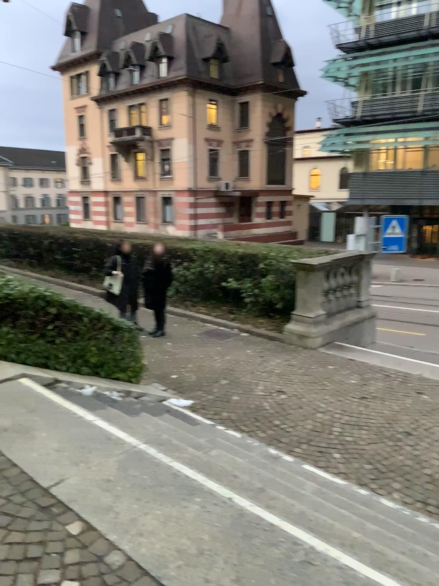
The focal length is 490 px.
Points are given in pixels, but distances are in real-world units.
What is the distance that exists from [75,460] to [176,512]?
824 mm

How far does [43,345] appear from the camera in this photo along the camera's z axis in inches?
197

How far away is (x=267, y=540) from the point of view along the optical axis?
2297mm

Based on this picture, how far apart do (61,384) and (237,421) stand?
1783 millimetres

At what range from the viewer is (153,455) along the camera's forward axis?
2.98 meters

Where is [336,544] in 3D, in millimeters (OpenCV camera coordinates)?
(566, 1243, 2342)

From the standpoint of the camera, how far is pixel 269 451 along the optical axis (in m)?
4.22

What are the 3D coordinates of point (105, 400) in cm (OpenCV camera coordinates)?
(-94, 94, 402)

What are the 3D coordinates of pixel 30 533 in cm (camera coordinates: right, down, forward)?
(-90, 117, 231)

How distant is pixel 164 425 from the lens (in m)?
3.78

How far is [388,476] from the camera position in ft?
14.1

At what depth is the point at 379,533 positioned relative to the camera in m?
2.68

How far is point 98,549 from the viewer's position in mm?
2229

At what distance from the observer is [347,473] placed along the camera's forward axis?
422 centimetres
